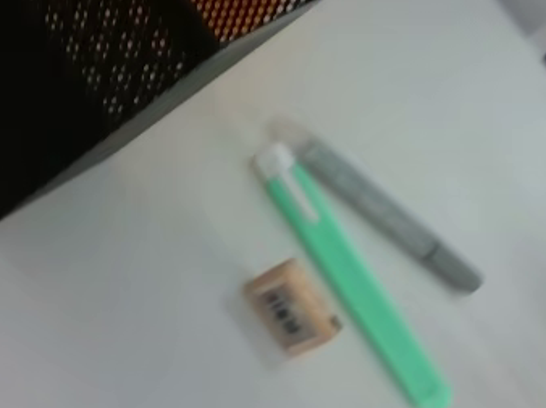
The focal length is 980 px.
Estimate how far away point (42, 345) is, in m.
0.29
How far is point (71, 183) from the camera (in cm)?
33.4
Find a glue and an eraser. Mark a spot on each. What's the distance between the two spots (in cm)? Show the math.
Glue: at (390, 216), depth ~ 44.5 cm
Eraser: at (293, 307), depth ~ 35.7 cm
Gap across the image ~ 6.1 cm
Depth gap = 44.5 - 35.7 = 8.8 cm
Total distance = sqrt(gap across the image**2 + depth gap**2) = sqrt(6.1**2 + 8.8**2) = 10.7 cm
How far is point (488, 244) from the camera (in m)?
0.51
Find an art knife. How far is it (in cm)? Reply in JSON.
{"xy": [351, 278], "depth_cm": 40.2}
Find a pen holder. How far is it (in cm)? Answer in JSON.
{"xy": [88, 2], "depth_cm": 24.7}
